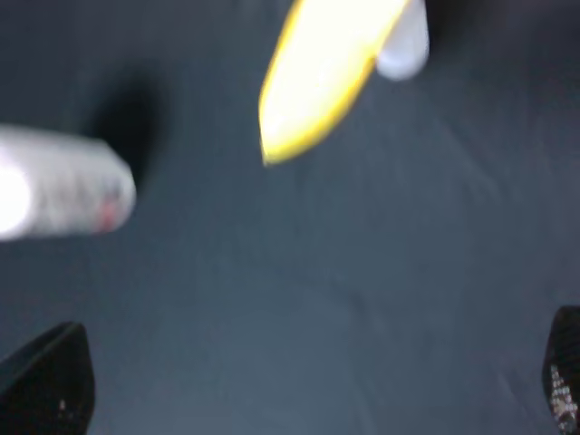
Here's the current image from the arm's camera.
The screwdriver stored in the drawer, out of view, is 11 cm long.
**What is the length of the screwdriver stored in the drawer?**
The screwdriver stored in the drawer is 11 cm long.

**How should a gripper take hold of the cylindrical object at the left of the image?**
Grip it gently across its curved sides.

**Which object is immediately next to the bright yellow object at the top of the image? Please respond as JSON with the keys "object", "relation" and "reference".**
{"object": "white rounded object", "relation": "next to", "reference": "bright yellow object"}

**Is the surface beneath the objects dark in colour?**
Yes, the surface beneath the objects is dark.

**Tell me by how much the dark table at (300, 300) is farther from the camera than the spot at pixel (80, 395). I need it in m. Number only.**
0.26

